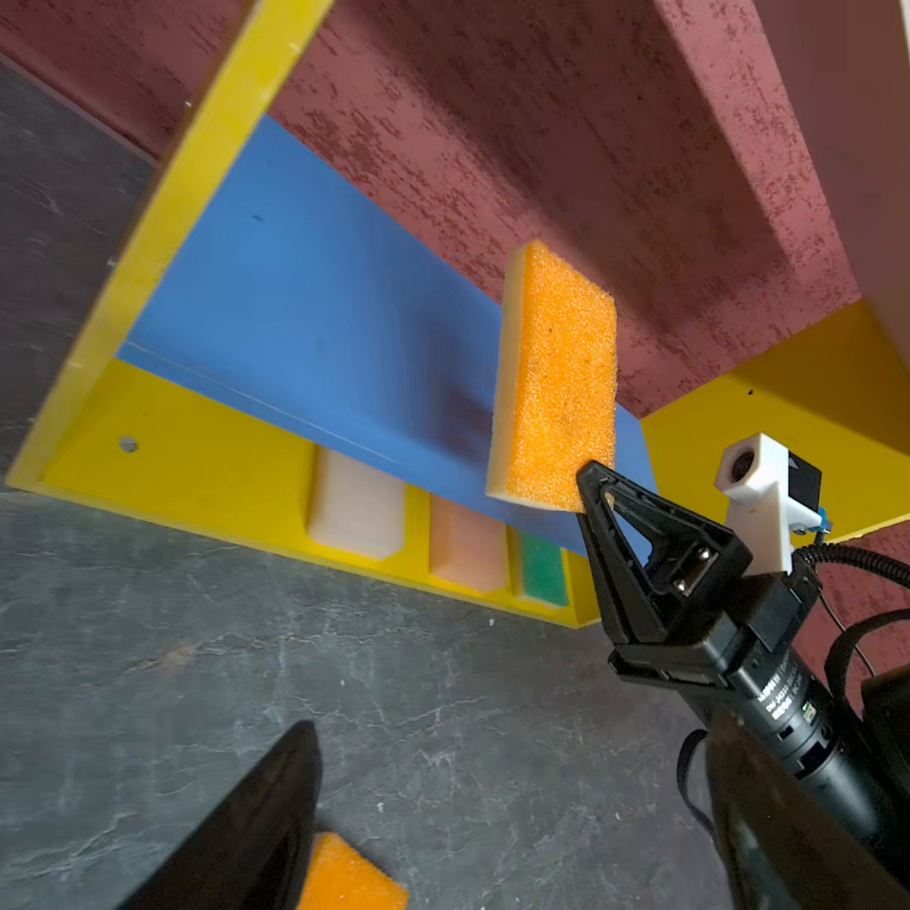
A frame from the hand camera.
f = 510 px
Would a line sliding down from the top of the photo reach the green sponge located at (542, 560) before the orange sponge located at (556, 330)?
no

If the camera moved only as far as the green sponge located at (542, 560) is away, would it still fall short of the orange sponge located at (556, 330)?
no

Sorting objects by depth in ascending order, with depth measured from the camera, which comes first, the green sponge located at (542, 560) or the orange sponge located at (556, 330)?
the orange sponge

